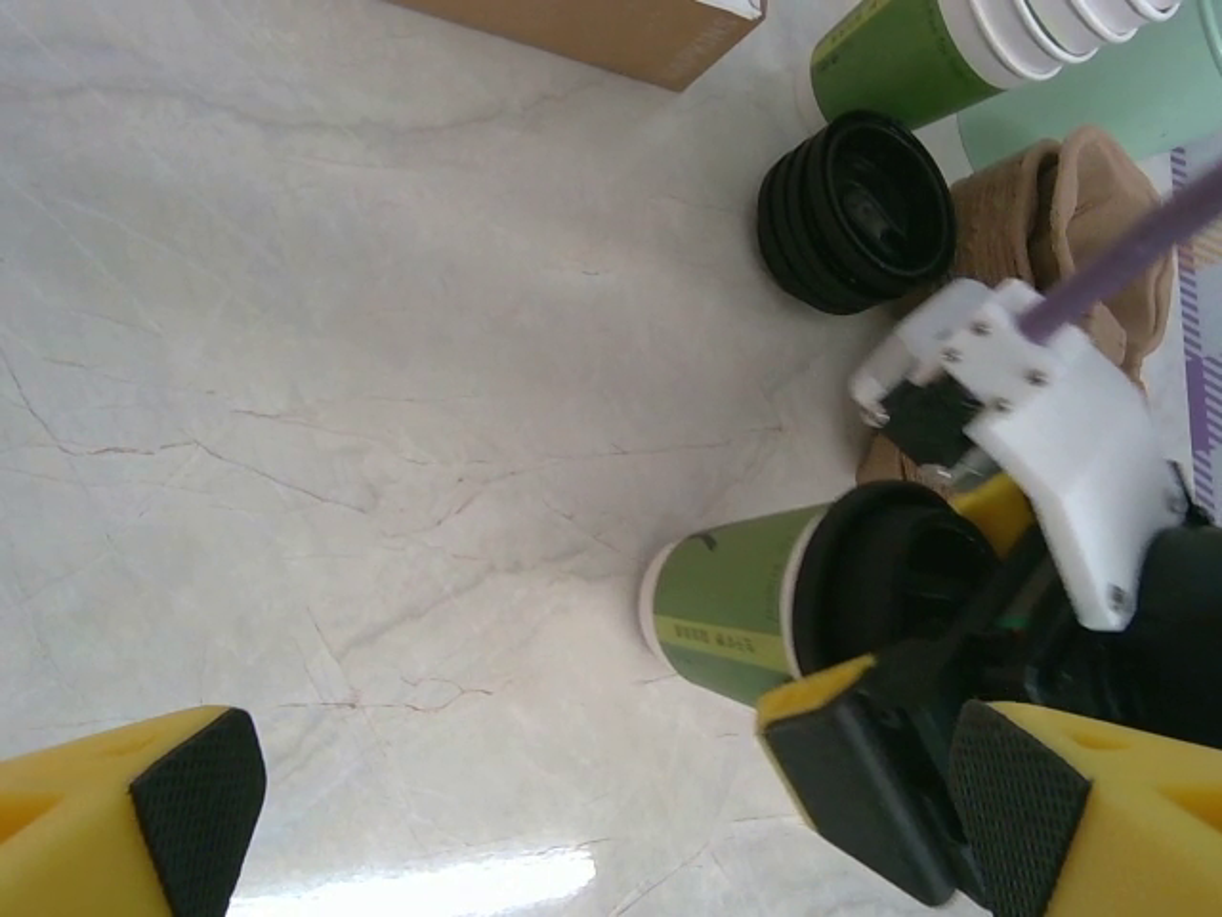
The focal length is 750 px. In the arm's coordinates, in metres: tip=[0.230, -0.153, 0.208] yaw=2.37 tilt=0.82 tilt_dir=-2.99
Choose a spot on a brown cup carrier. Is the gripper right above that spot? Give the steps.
Brown cup carrier: pixel (1037, 214)
Going straight down, the gripper lands at: (292, 649)
Error right in the picture: about 0.310 m
Error up in the picture: about 0.197 m
Picture right, in the arm's axes = (cos(yaw), sin(yaw)) = (cos(2.37), sin(2.37)) = (-0.717, 0.697)
Picture up, in the arm's axes = (-sin(yaw), cos(yaw)) = (-0.697, -0.717)
Move = error right * picture right + error up * picture up = 0.310 * (-0.717, 0.697) + 0.197 * (-0.697, -0.717) = (-0.360, 0.075) m
Target = tip + move = (0.230, -0.153) + (-0.360, 0.075) = (-0.130, -0.078) m
Distance to move = sqrt((-0.360)^2 + 0.075^2) = 0.368 m
Lined up (within 0.02 m)? 0.368 >= 0.02, so no
